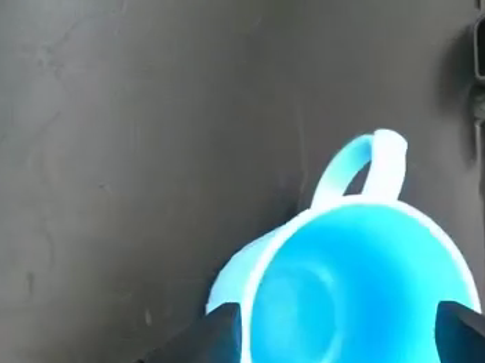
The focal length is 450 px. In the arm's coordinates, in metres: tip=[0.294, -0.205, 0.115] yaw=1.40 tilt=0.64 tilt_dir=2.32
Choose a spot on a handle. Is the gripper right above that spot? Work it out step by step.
Handle: at (377, 148)
Going straight down, the gripper lands at: (221, 319)
Offset right in the image: about 0.036 m
Offset up in the image: about 0.063 m
Image right, in the arm's axes = (cos(yaw), sin(yaw)) = (cos(1.40), sin(1.40)) = (0.170, 0.985)
Image up, in the arm's axes = (-sin(yaw), cos(yaw)) = (-0.985, 0.170)
Move = offset right * image right + offset up * image up = 0.036 * (0.170, 0.985) + 0.063 * (-0.985, 0.170) = (-0.056, 0.046) m
New position = tip + move = (0.294, -0.205) + (-0.056, 0.046) = (0.238, -0.159) m
Distance to move = sqrt((-0.056)^2 + 0.046^2) = 0.072 m
Lined up (within 0.02 m)? 0.072 >= 0.02, so no
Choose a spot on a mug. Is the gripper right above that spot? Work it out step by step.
Mug: at (339, 283)
Going straight down, the gripper lands at: (221, 319)
Offset right in the image: about 0.058 m
Offset up in the image: about 0.018 m
Image right, in the arm's axes = (cos(yaw), sin(yaw)) = (cos(1.40), sin(1.40)) = (0.170, 0.985)
Image up, in the arm's axes = (-sin(yaw), cos(yaw)) = (-0.985, 0.170)
Move = offset right * image right + offset up * image up = 0.058 * (0.170, 0.985) + 0.018 * (-0.985, 0.170) = (-0.008, 0.060) m
New position = tip + move = (0.294, -0.205) + (-0.008, 0.060) = (0.286, -0.145) m
Distance to move = sqrt((-0.008)^2 + 0.060^2) = 0.061 m
Lined up (within 0.02 m)? 0.061 >= 0.02, so no
